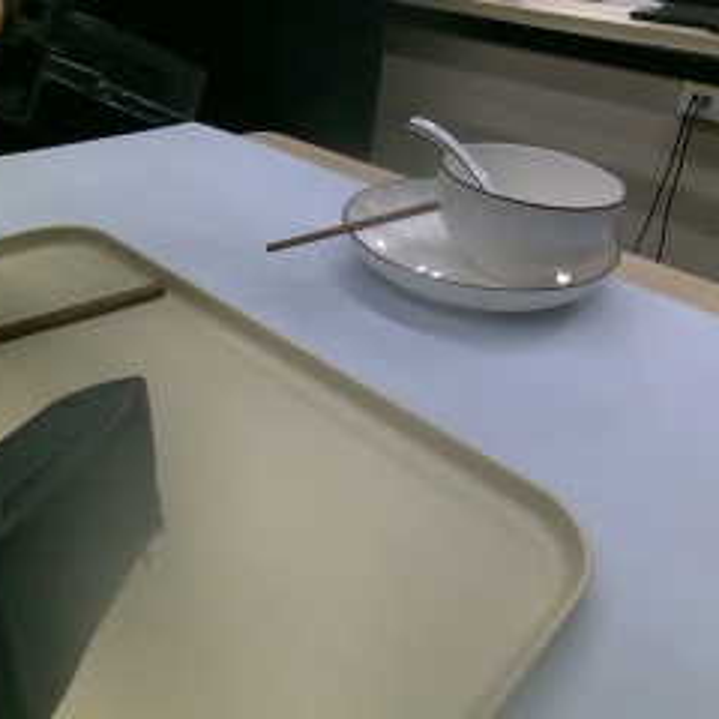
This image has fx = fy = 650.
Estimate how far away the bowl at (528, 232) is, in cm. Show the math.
Physical size ≈ 10.2 cm
Opposite edges: (437, 200), (612, 229)
Apparent size = √((612 - 437)² + (229 - 200)²) = 177 px
Distance from the camera = focal length × physical size / apparent size = 650 × 10.2 / 177 = 37.5 cm
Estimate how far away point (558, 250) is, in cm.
37.0
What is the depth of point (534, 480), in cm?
25.0
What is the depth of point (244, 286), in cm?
39.5
